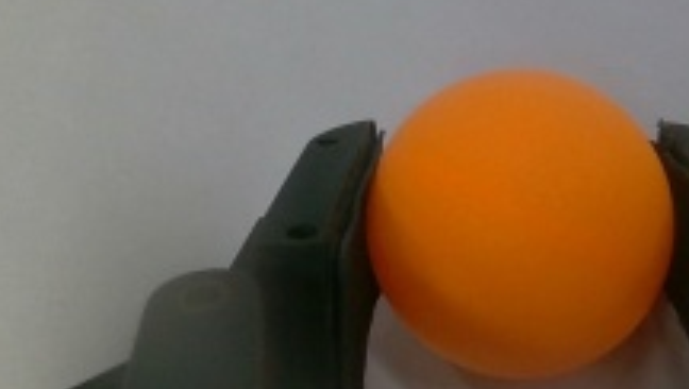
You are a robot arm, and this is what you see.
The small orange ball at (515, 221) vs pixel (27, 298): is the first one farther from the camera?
No.
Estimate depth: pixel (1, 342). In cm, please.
Around 12.6 centimeters.
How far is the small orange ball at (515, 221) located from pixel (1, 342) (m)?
Around 0.095 meters.
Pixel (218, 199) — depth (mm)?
Around 128 millimeters.
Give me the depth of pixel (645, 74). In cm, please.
Around 11.6 centimeters.
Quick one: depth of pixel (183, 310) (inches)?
Around 2.7 inches.
